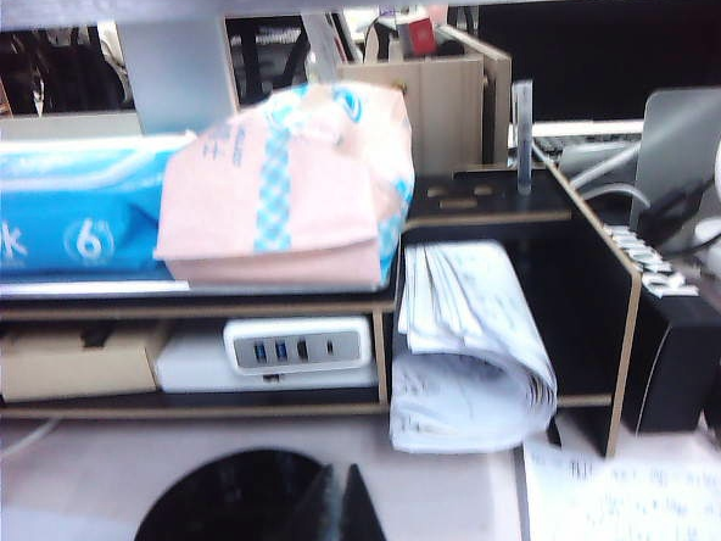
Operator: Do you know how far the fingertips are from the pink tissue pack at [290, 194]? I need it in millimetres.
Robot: About 190 mm straight-line.
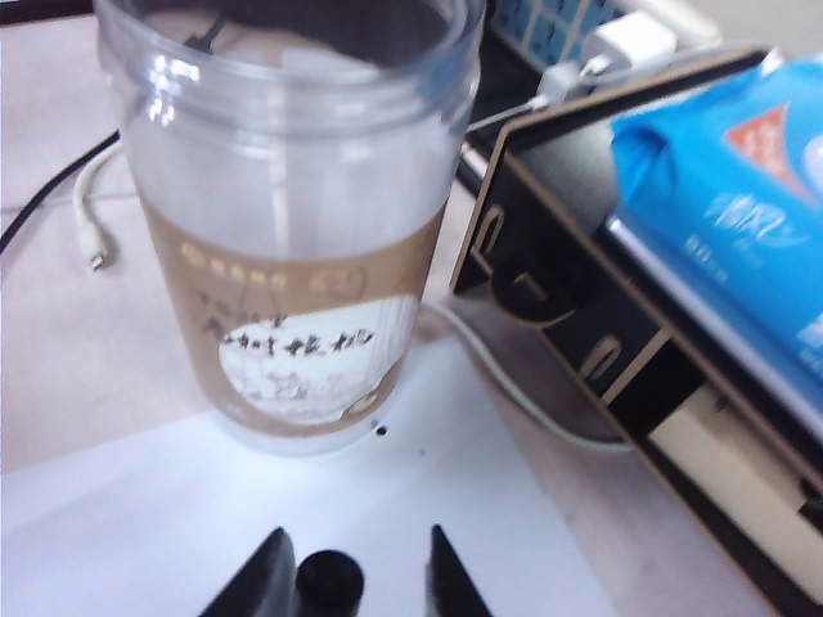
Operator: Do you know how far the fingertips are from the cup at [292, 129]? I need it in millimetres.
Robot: About 84 mm straight-line.
